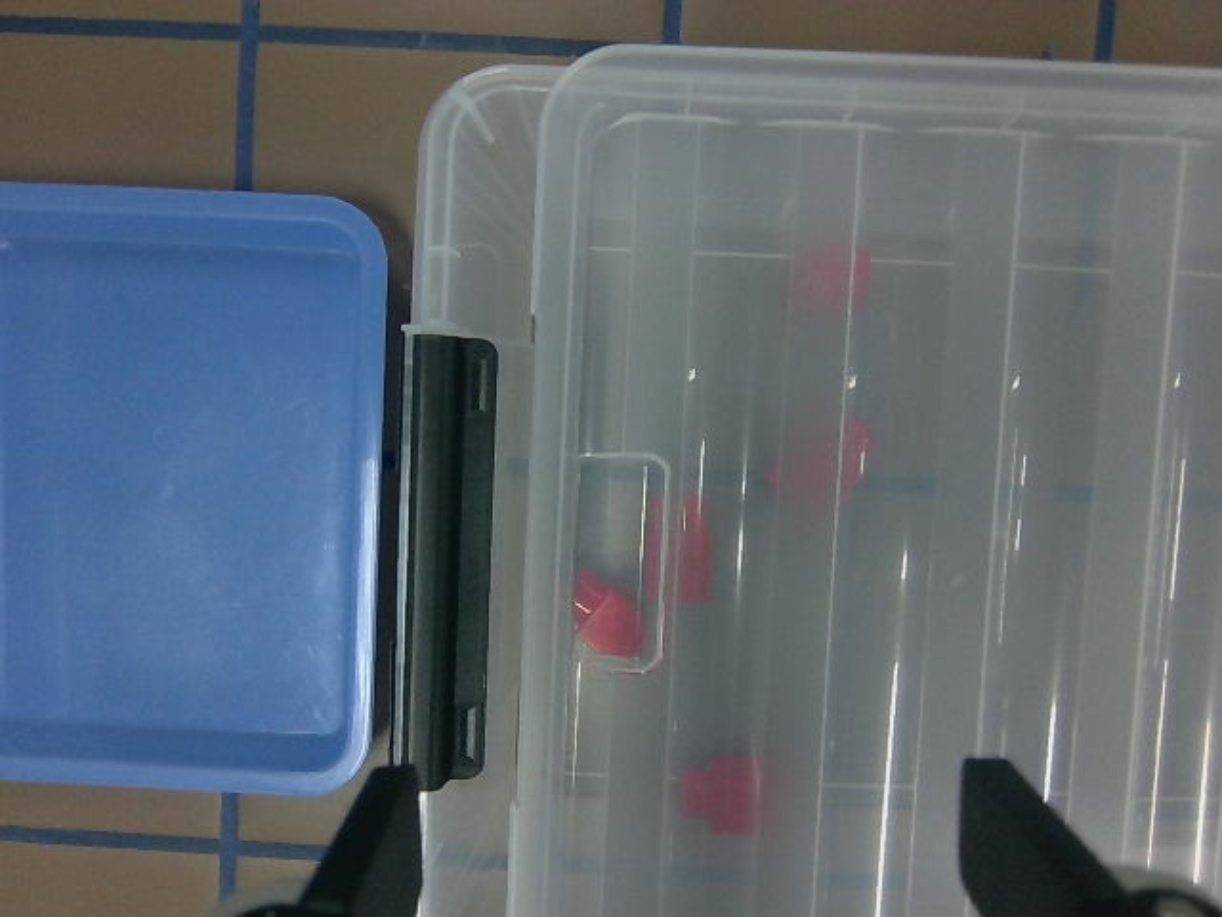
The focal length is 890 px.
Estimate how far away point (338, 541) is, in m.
0.514
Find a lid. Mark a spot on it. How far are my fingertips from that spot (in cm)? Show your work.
Where the fingertips would meet: at (684, 779), depth ≈ 16.0 cm
Lid: at (193, 335), depth ≈ 50.8 cm
Ahead = object depth - fingertip depth = 50.8 - 16.0 = 34.8 cm
Right of the fingertips ≈ -25.5 cm
Down from the fingertips ≈ -13.0 cm
Distance = √(ahead² + right² + down²) = √(34.8² + (-25.5)² + (-13.0)²) = 45.1 cm
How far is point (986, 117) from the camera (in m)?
0.312
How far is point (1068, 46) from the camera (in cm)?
49.6
